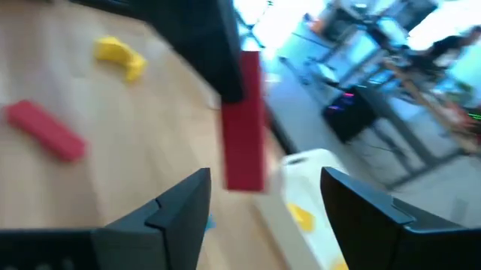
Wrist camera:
[request] Does the red block at (27,116) lie on the left-hand or right-hand side of the gripper?
[reply] Left
[request] How far must I push the gripper forward so the fingertips line up with the red block at (27,116)?
[reply] Approx. 13.3 centimetres
